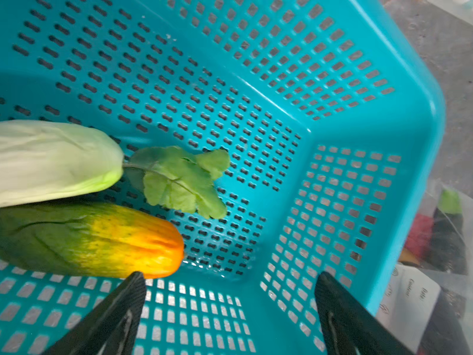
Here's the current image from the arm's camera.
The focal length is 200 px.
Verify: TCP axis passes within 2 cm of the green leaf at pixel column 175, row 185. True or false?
False

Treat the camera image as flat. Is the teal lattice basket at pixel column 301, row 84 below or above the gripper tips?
Above

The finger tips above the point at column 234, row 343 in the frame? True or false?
True

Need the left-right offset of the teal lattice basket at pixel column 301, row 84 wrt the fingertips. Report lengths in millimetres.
Right 69 mm

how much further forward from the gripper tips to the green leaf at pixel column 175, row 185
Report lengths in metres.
0.083 m

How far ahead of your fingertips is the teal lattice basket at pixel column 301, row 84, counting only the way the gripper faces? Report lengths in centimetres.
13.5 cm

